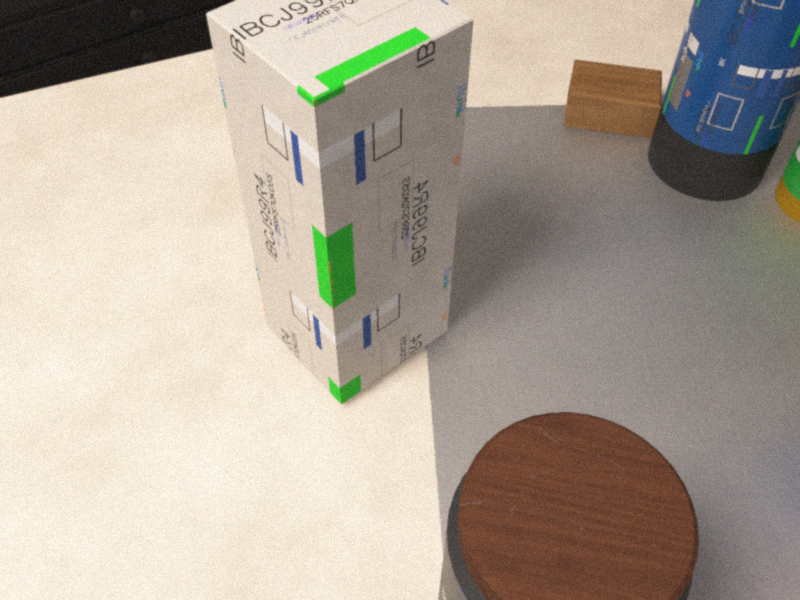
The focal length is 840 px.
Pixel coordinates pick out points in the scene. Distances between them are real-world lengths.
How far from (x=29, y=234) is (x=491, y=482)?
14.68 inches

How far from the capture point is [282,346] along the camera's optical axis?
469 mm

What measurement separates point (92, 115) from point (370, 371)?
0.30 meters

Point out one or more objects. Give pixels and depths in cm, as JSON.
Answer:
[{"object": "box", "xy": [348, 171], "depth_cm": 32.4}]

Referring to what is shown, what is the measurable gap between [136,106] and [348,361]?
0.972 ft

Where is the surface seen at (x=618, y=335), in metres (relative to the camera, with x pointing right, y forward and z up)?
(0.123, 0.472, -0.020)

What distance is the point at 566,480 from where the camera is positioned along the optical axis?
0.27m

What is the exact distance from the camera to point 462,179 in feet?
1.80

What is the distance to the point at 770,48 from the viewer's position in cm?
45.0

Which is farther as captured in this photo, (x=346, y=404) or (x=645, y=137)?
(x=645, y=137)

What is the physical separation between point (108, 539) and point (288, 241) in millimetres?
167

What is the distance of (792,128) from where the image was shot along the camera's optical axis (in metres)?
0.58

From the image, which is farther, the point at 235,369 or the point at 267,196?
the point at 235,369

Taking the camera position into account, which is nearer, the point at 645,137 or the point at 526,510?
the point at 526,510

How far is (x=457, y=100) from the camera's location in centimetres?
34.3

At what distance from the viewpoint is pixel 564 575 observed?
0.25 m

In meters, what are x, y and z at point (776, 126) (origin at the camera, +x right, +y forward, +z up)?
(0.223, 0.497, 0.103)

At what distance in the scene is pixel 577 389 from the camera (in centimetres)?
44.9
